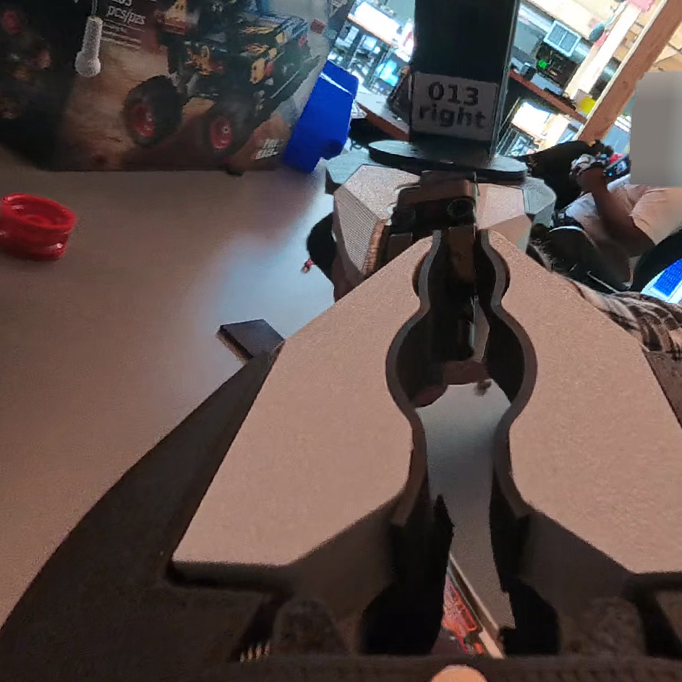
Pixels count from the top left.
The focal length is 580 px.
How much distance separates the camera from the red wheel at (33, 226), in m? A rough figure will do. That's 0.31 m.
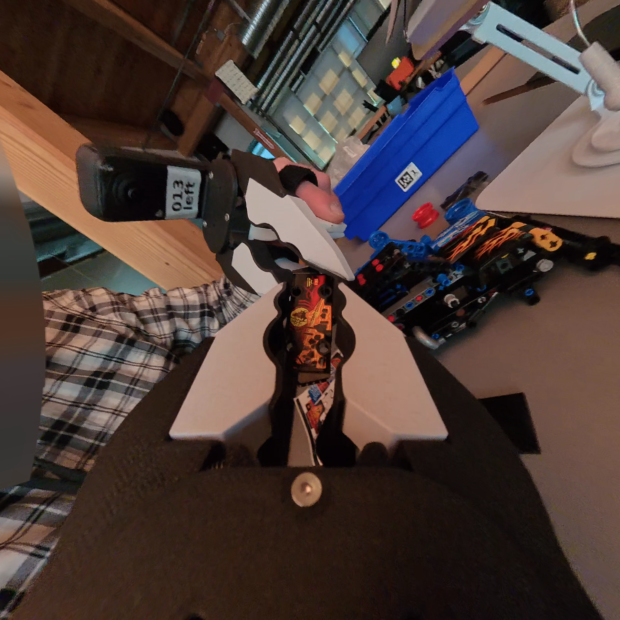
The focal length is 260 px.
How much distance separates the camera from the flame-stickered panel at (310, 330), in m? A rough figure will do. That's 0.13 m.
